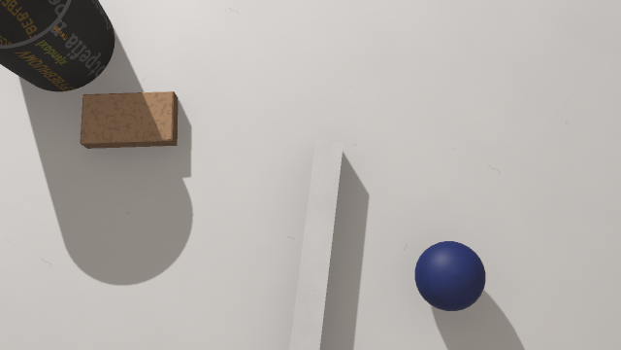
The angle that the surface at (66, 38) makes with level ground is 89°.
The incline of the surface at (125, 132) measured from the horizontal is 0°.
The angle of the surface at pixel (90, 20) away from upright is 2°.
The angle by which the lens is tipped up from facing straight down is 13°.
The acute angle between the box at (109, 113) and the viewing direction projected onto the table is 89°.
